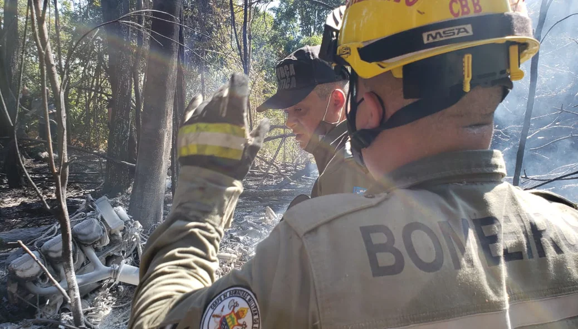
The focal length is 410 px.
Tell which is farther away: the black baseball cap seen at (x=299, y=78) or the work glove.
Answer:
The black baseball cap
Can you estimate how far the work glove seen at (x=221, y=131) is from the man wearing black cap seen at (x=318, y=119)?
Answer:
50.8 centimetres
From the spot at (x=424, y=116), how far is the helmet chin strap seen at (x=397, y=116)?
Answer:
3.5 centimetres
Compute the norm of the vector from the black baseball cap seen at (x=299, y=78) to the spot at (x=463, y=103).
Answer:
59.0 centimetres
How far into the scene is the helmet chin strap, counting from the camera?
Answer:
56.4 centimetres
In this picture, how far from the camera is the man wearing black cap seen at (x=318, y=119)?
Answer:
108.5 centimetres
